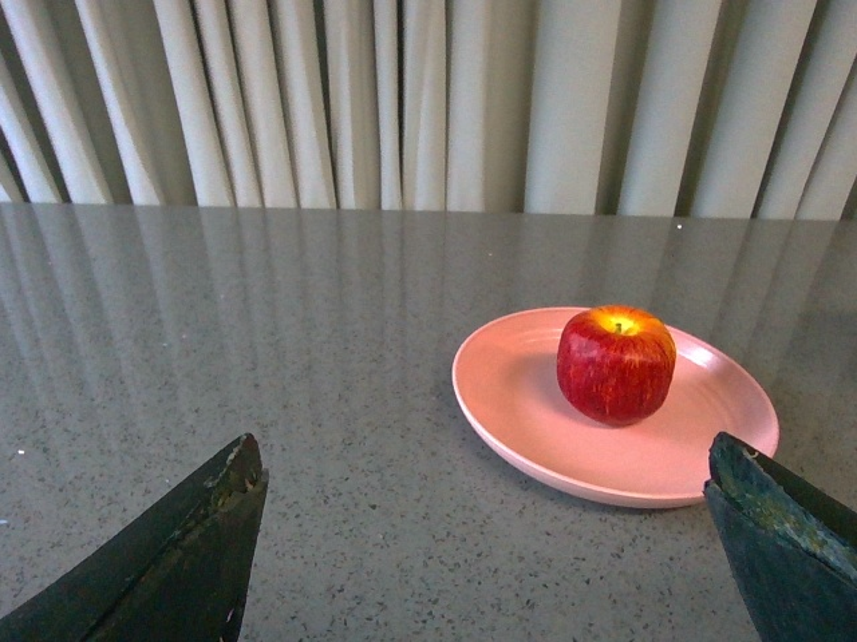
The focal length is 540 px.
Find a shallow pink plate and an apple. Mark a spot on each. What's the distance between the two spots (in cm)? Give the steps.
Shallow pink plate: at (647, 464), depth ≈ 31.1 cm
Apple: at (617, 348), depth ≈ 30.4 cm
Gap across the image ≈ 7.1 cm
Depth gap = 31.1 - 30.4 = 0.7 cm
Total distance = sqrt(gap across the image^2 + depth gap^2) = sqrt(7.1^2 + 0.7^2) = 7.1 cm
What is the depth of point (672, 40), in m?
0.62
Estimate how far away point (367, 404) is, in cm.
36.4
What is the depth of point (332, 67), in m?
0.64
